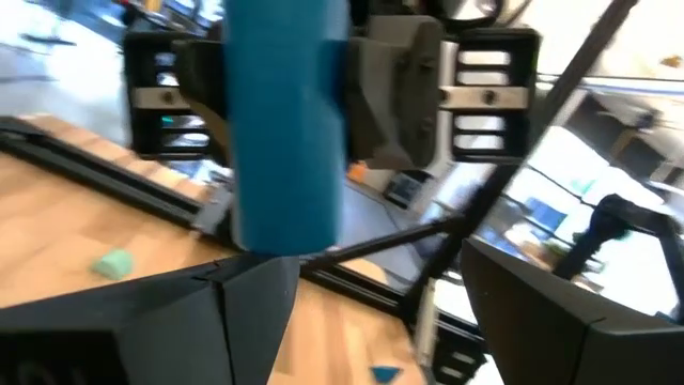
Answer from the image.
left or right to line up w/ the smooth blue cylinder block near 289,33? left
